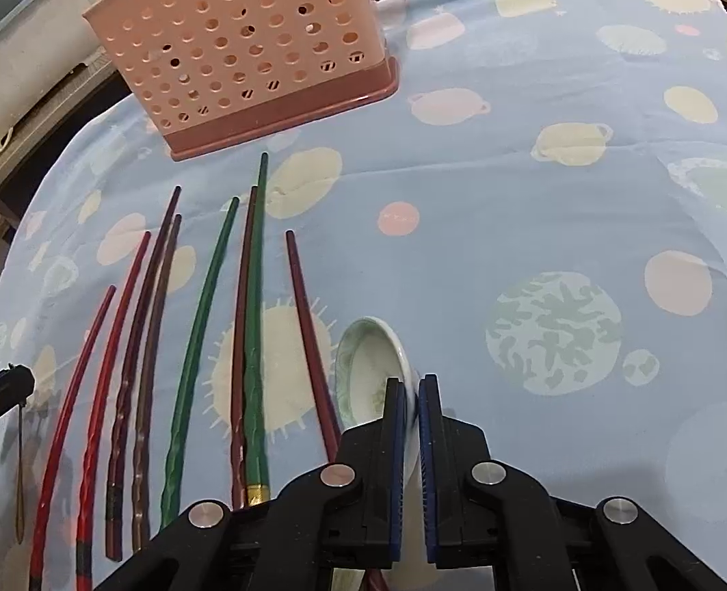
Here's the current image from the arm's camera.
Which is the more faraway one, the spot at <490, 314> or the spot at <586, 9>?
The spot at <586, 9> is farther.
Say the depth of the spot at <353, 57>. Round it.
The spot at <353, 57> sits about 24 centimeters away.
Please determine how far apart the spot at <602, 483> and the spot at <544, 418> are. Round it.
~3 centimeters
